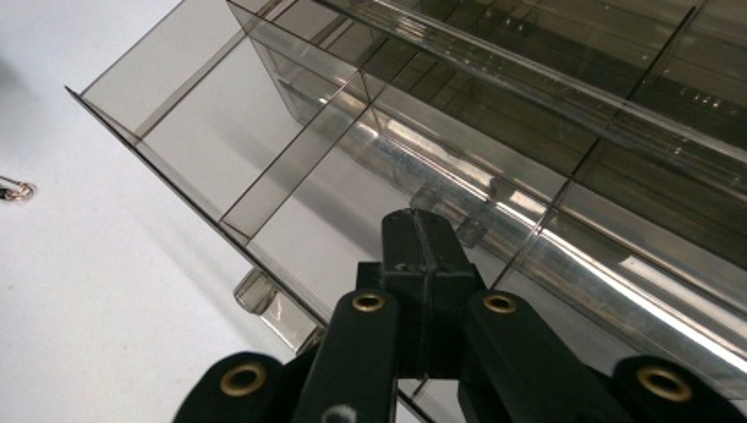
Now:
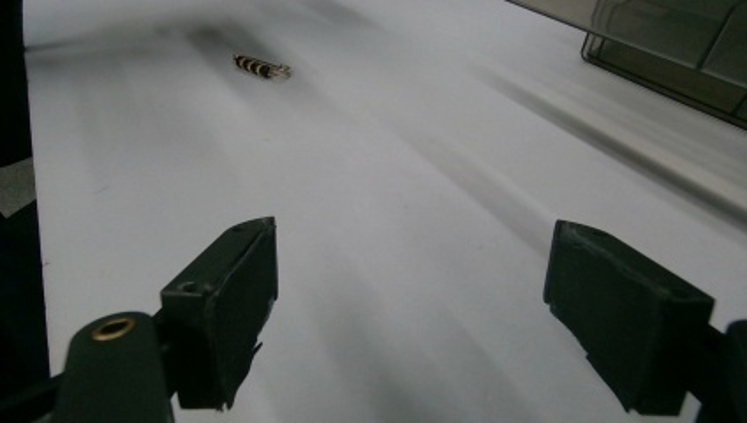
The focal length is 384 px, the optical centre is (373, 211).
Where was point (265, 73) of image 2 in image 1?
[3, 196]
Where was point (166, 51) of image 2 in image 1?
out of view
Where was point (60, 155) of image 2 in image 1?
out of view
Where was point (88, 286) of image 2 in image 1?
out of view
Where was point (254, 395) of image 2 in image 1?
out of view
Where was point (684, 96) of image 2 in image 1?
[364, 163]
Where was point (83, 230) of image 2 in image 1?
out of view
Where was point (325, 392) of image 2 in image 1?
out of view
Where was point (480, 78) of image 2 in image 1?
[204, 163]
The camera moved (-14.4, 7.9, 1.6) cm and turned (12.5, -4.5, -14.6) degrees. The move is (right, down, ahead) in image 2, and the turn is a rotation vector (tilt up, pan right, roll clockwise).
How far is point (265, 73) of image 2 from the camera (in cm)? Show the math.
Match in image 1: (3, 196)
Lens distortion: small
Corrected for the turn = (3, 196) rotated by (-12.5, 4.5, 14.6) degrees = (64, 195)
Parallax in x = 64 − 265 = -201 px
Pixels from centre = 64 − 373 = -309 px
Depth = (focal length × move right − pixels from centre × move ahead) / parallax = (384 × (-14.4) − (-309) × 1.6) / (-201) = (-5529.6 − (-494.4)) / (-201) = -5035.2 / (-201) = 25.1 cm
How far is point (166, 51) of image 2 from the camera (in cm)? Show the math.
Match in image 1: out of view, so can't triangulate
Depth ≈ 29.8 cm
